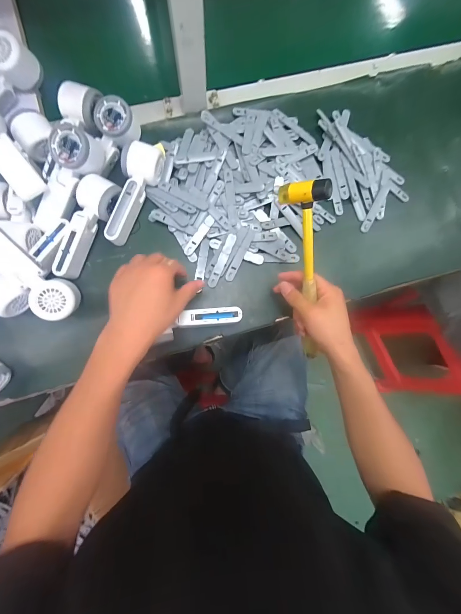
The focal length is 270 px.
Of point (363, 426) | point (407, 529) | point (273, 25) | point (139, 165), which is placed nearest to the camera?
point (407, 529)

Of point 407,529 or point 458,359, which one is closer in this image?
point 407,529

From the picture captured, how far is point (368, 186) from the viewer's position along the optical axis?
1.624 feet

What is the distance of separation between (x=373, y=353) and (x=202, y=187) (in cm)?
100.2

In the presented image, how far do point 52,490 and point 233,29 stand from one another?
1.702m

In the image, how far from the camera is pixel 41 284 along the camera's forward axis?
1.245 feet

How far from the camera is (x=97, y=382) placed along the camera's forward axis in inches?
11.31

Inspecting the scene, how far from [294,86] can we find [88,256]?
49.5 cm

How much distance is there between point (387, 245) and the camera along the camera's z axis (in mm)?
493

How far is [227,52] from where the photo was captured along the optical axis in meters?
1.264

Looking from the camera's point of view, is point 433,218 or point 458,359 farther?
point 458,359

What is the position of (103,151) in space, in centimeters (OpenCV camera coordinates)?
(-20.4, -25.1, 43.5)

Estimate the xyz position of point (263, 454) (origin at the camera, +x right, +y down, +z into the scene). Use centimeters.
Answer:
(6.0, 26.4, 48.4)

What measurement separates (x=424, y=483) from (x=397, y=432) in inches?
2.84

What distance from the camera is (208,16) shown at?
1154 mm

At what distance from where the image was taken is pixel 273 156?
47.1 centimetres

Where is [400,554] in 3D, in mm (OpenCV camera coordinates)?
(173, 253, 276)

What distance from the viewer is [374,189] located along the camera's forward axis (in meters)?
0.494

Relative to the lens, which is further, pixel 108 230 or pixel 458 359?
pixel 458 359

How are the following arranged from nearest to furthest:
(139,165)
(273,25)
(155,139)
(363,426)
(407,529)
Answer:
(407,529), (363,426), (139,165), (155,139), (273,25)

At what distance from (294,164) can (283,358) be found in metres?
0.404

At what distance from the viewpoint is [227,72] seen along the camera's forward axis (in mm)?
1329

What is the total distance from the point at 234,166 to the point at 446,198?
16.05 inches
